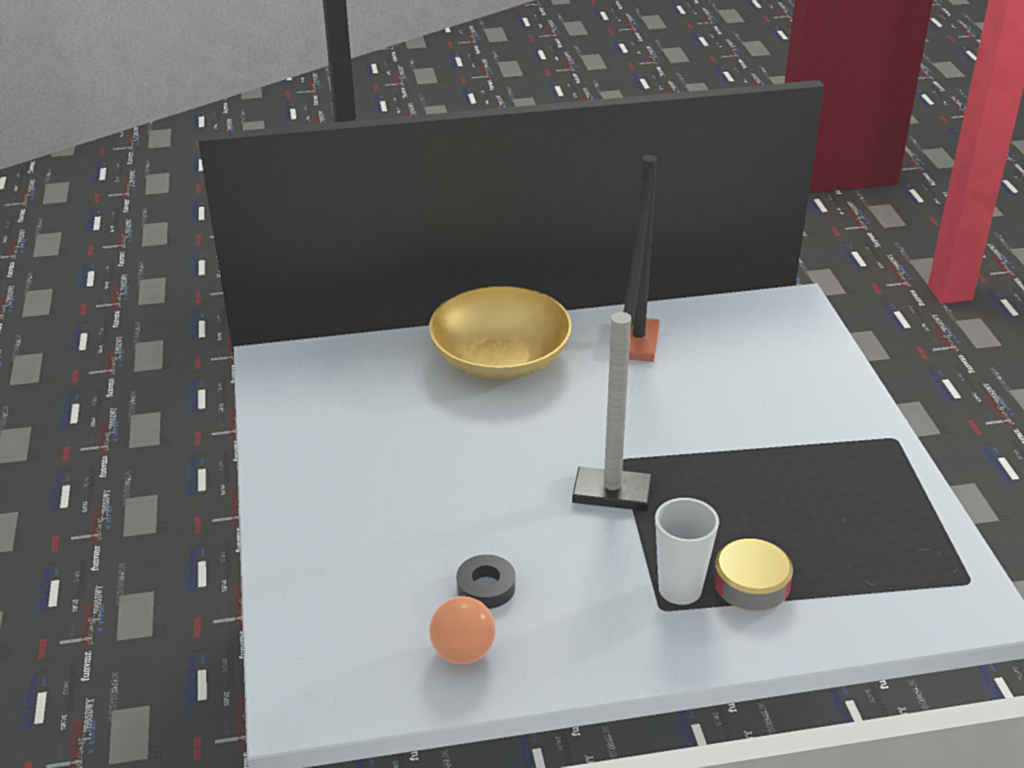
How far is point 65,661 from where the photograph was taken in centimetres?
224.2

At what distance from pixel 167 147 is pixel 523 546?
2.42m

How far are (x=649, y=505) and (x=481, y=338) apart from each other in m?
0.40

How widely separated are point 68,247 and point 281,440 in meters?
1.75

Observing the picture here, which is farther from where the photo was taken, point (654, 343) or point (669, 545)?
point (654, 343)

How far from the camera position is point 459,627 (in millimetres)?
1405

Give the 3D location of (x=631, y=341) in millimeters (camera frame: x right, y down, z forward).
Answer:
(165, -59, 1882)

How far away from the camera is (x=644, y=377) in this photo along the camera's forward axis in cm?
184.3

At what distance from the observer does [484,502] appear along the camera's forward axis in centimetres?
164.8

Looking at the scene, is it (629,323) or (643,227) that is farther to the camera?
(643,227)

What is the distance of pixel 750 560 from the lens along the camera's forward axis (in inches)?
59.71

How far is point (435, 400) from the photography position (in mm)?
1806

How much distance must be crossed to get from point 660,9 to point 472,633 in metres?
3.36

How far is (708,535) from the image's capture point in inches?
56.93

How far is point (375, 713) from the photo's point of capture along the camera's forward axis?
139.7 centimetres

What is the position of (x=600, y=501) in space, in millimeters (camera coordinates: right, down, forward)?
(106, 140, 1633)

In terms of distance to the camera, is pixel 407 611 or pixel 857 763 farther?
pixel 407 611
